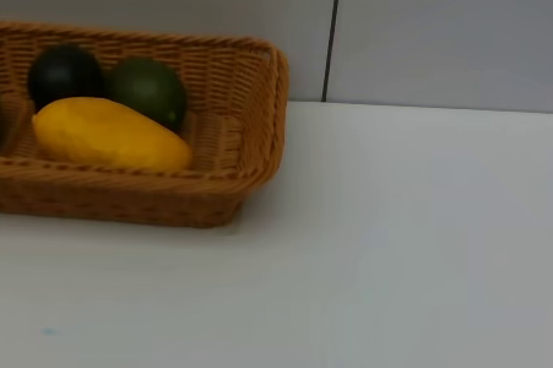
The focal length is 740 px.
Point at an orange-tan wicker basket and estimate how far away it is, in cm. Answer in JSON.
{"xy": [236, 77], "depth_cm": 64.6}
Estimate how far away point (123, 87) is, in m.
0.580
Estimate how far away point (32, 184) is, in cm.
52.4
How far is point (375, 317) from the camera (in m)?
0.509
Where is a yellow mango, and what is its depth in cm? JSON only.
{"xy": [97, 131], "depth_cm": 53.7}
